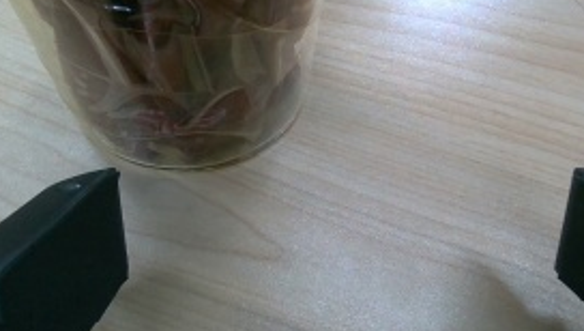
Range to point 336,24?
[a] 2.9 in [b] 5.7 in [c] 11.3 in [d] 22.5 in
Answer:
b
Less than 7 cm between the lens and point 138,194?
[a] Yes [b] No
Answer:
b
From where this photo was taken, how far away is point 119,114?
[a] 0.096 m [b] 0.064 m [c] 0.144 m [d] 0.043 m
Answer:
a
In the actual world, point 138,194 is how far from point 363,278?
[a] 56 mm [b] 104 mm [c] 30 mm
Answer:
a
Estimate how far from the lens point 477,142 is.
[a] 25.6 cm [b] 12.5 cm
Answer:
b
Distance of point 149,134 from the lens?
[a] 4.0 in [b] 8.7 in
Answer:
a
